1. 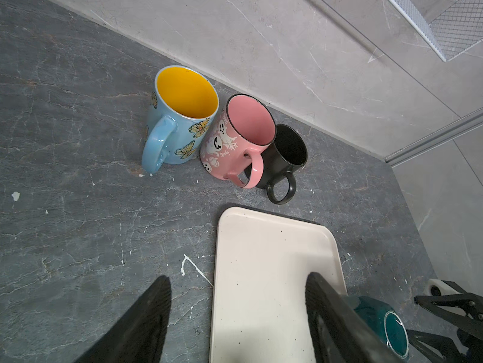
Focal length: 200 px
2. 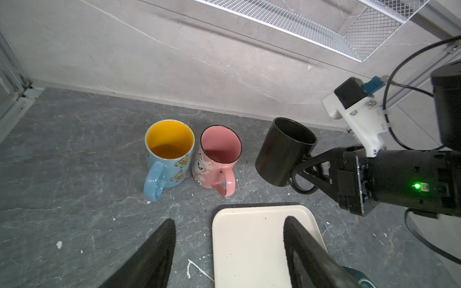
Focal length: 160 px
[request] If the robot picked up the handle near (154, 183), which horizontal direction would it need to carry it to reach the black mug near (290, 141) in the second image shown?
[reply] right
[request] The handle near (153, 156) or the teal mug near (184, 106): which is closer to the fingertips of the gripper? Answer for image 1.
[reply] handle
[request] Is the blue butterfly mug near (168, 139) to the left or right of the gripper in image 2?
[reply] left
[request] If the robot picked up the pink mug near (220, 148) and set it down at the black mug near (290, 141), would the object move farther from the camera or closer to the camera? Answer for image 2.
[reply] closer
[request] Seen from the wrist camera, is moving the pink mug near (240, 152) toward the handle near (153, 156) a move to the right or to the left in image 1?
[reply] left
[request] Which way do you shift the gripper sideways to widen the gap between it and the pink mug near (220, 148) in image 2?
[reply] right
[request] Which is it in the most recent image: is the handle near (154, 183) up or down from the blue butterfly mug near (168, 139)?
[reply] down
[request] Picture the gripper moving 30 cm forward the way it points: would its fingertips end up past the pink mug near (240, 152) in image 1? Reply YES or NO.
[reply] YES
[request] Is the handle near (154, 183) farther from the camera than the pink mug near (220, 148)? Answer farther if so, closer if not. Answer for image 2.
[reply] closer
